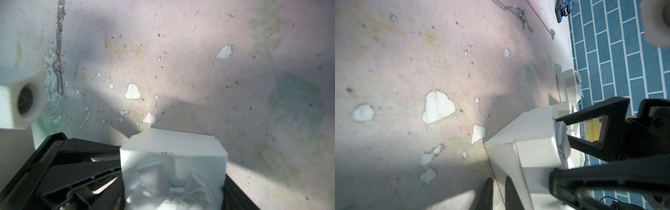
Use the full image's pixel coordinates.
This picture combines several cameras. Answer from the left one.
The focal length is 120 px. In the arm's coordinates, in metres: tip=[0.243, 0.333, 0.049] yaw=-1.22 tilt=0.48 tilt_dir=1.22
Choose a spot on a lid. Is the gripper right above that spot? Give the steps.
Lid: pixel (173, 172)
Going straight down, the gripper lands at: (169, 176)
Error right in the image ≈ 0.009 m
Error up in the image ≈ 0.017 m
Image right, in the arm's axes = (cos(yaw), sin(yaw)) = (cos(-1.22), sin(-1.22)) = (0.344, -0.939)
Image up, in the arm's axes = (-sin(yaw), cos(yaw)) = (0.939, 0.344)
Move = error right * image right + error up * image up = 0.009 * (0.344, -0.939) + 0.017 * (0.939, 0.344) = (0.019, -0.003) m
New position = tip + move = (0.243, 0.333) + (0.019, -0.003) = (0.262, 0.330) m
Length of the move = sqrt(0.019^2 + (-0.003)^2) = 0.019 m
Lined up (within 0.02 m)? 0.019 < 0.02, so yes
